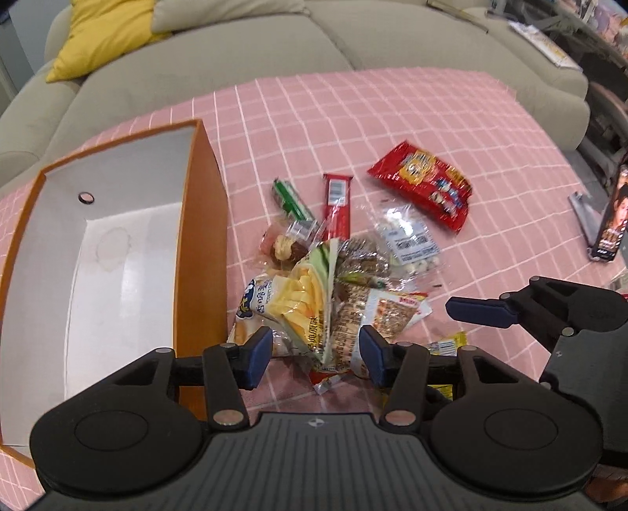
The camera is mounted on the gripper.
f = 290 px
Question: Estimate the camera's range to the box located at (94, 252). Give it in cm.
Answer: 29 centimetres.

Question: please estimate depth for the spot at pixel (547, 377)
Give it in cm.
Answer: 9 centimetres.

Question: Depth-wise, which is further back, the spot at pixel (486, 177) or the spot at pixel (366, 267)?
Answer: The spot at pixel (486, 177).

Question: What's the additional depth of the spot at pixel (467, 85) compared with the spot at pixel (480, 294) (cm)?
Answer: 20 centimetres.

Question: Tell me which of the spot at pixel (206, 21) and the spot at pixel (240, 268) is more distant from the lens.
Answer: The spot at pixel (206, 21).

